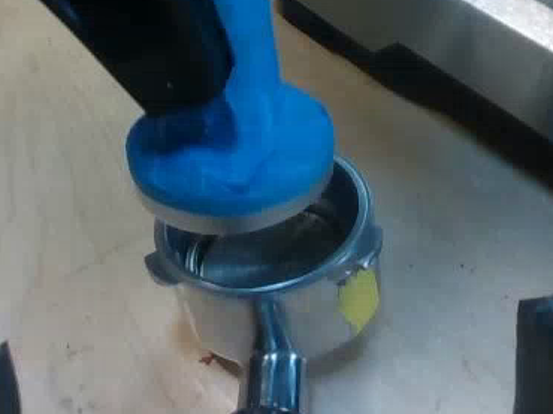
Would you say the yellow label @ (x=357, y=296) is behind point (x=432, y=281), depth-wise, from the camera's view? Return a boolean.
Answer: false
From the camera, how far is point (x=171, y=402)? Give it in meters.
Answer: 0.253 meters
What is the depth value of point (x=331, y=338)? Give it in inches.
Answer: 9.5 inches
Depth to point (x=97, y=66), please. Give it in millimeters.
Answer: 353 millimeters
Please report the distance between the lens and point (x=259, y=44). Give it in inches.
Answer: 7.7 inches
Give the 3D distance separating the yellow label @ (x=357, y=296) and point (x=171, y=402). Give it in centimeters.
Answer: 6.1 centimeters
